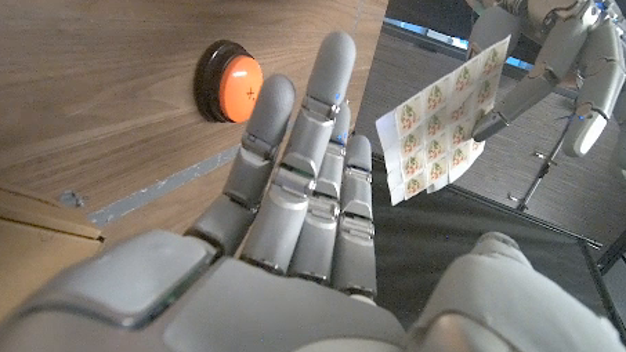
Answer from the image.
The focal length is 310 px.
**Question:** Estimate the distance between the camera and point (529, 153).
**Answer:** 216.1 cm

**Question:** From the camera, how far is the button?
**Answer:** 35.8 cm

**Question:** How far into the scene is point (185, 44), counting from the camera?
**Answer:** 33.3 cm

